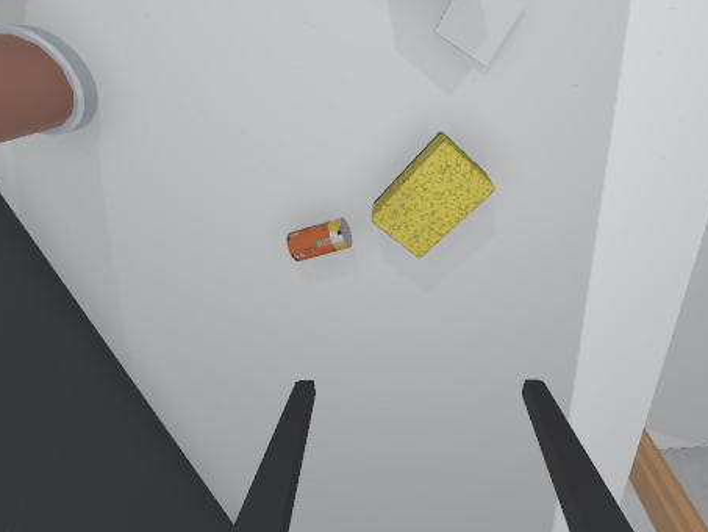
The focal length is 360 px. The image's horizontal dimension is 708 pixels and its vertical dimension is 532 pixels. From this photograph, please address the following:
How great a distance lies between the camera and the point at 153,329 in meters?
0.518

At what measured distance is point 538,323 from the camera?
444 millimetres

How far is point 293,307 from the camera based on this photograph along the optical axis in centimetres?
47.2

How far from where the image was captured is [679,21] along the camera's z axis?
0.834 ft

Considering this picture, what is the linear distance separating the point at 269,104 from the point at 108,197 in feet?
0.699

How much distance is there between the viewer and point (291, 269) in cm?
44.0

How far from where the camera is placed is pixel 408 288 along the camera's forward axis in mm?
436

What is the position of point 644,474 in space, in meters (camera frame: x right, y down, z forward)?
(0.844, 0.599, 1.015)

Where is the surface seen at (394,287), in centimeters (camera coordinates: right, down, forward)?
(5.2, 2.3, 43.7)

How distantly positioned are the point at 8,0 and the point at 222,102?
18.2cm

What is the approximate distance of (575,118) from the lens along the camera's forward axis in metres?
0.306

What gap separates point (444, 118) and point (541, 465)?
60.1 cm

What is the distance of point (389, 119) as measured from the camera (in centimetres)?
32.9
